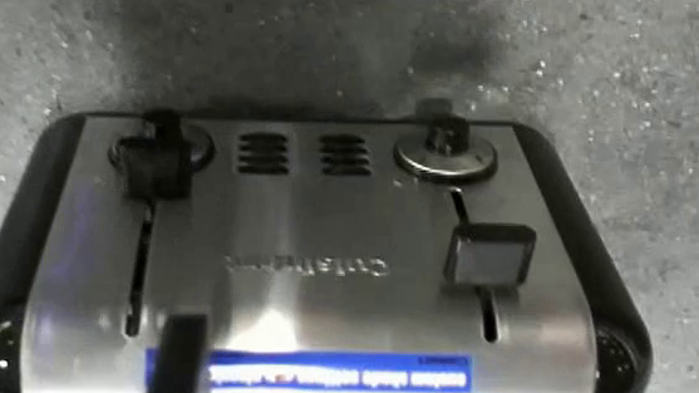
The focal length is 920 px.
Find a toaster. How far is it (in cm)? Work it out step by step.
Position in the image: (306, 308)
Edges: (0, 232), (646, 386)
Span in the image = sqrt((646 - 0)^2 + (386 - 232)^2) = 664 px
Actual span ≈ 27.2 cm
Distance from the camera = focal length * actual span / span in the image = 920 * 27.2 / 664 = 37.7 cm
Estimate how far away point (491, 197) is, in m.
0.421
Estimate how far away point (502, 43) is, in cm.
47.6
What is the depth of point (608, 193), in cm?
53.4
